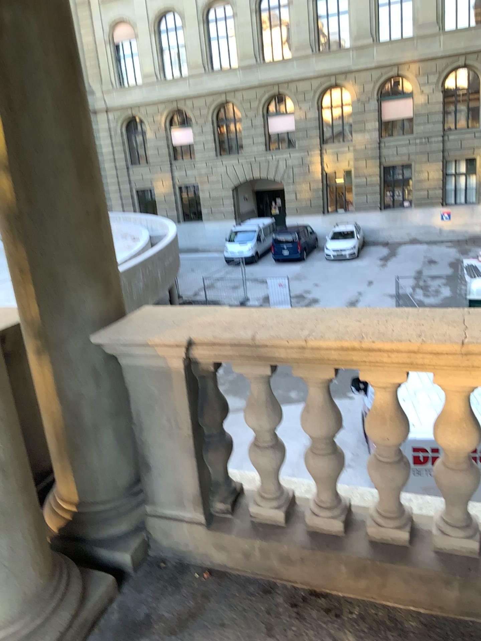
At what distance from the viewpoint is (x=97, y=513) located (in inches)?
87.7

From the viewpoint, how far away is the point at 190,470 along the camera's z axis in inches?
81.4

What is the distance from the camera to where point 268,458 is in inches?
79.1

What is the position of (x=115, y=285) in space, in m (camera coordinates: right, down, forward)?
(-0.50, -0.11, 2.15)

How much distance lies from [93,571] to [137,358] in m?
0.86

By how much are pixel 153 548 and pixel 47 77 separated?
1.87 meters

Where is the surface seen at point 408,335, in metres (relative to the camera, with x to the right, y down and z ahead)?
(0.51, 0.07, 1.62)

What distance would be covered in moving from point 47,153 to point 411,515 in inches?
71.9

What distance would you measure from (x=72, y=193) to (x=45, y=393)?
2.75 feet

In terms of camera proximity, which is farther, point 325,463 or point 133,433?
point 133,433

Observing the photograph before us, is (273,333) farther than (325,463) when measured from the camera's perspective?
No

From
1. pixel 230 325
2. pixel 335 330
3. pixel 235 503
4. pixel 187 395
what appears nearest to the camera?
pixel 335 330

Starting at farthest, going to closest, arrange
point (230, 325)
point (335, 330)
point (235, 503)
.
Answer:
point (235, 503)
point (230, 325)
point (335, 330)

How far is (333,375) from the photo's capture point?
1.83 meters

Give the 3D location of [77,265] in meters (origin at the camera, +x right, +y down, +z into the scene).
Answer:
(-0.61, -0.18, 2.00)

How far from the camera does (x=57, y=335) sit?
6.69ft

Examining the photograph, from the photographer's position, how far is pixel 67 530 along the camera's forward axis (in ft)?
7.26

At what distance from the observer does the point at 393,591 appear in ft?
6.10

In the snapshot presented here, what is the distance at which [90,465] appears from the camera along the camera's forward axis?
2.20 meters

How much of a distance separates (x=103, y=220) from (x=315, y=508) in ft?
4.49

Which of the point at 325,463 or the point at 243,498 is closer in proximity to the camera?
the point at 325,463

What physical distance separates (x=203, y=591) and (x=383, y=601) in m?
0.66

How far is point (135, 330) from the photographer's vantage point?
196cm
